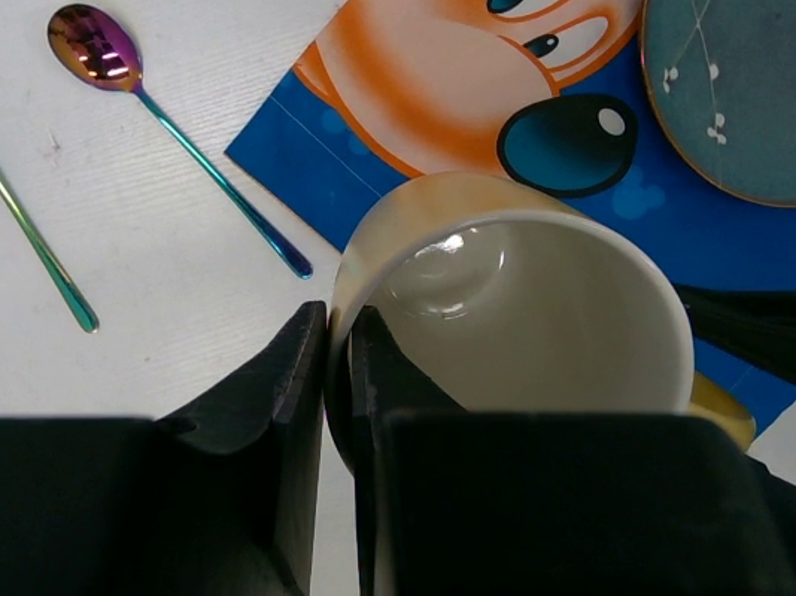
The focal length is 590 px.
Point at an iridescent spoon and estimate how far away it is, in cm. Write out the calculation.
Location: (90, 43)
Endpoints: (58, 11), (311, 264)
Apparent size = sqrt((311 - 58)^2 + (264 - 11)^2) = 358 px
True size: about 20.1 cm
Distance from the camera = focal length * true size / apparent size = 590 * 20.1 / 358 = 33.1 cm
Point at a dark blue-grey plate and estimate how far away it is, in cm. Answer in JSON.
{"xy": [746, 3], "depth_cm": 35.3}
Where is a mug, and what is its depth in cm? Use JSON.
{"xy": [526, 309], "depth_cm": 19.9}
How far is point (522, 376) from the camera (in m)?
0.186
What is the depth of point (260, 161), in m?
0.356
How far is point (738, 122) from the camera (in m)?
0.364
